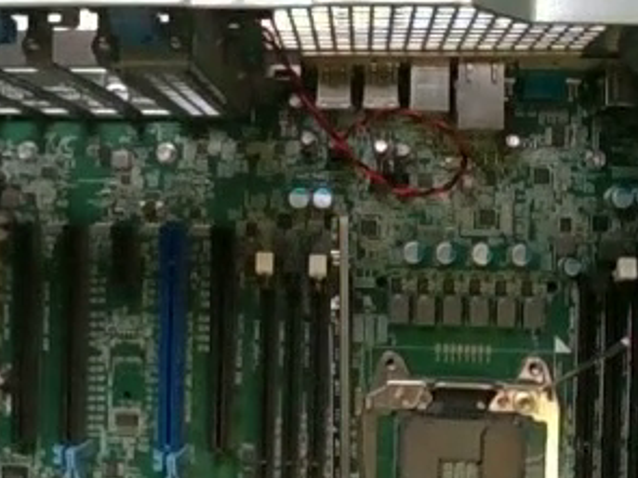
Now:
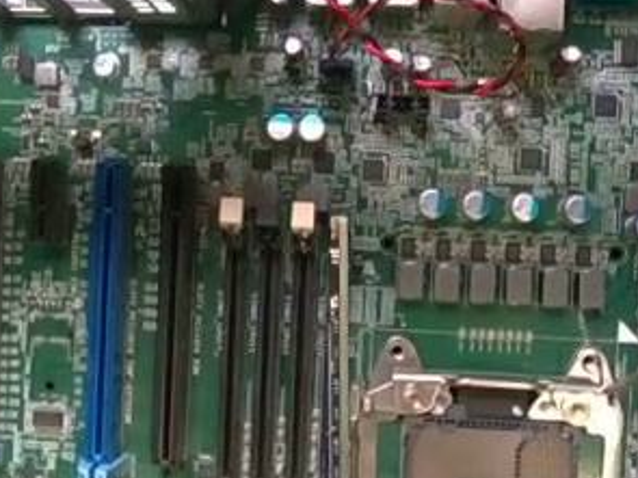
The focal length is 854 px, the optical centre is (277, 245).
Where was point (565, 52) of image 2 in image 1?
[508, 140]
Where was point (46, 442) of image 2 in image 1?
[126, 437]
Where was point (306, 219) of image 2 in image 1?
[319, 267]
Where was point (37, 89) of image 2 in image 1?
[113, 171]
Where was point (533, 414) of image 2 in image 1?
[492, 407]
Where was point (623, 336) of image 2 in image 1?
[559, 348]
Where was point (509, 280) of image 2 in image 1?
[472, 307]
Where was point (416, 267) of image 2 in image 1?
[402, 299]
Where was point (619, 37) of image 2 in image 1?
[550, 125]
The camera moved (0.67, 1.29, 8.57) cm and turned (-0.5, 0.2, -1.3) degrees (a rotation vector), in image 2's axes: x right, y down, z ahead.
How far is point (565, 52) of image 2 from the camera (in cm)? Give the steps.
Match in image 1: (508, 140)
Lens distortion: small
Without the rotation = (508, 140) rotated by (0.5, -0.2, 1.3) degrees = (507, 138)
Parallax in y = 138 - 52 = 86 px
Pixels from centre = 138 - 245 = -107 px
Depth = (focal length * move down - pixels from centre * move ahead) / parallax = (854 * 1.29 - (-107) * 8.57) / 86 = (1101.66 - (-916.99)) / 86 = 2018.65 / 86 = 23.5 cm
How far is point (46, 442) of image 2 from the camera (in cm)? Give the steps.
Match in image 1: (126, 437)
Lens distortion: small
Without the rotation = (126, 437) rotated by (0.5, -0.2, 1.3) degrees = (119, 426)
Parallax in x = 119 - 46 = 73 px
Pixels from centre = 119 - 277 = -158 px
Depth = (focal length * move right - pixels from centre * move ahead) / parallax = (854 * 0.67 - (-158) * 8.57) / 73 = (572.18 - (-1354.06)) / 73 = 1926.24 / 73 = 26.4 cm
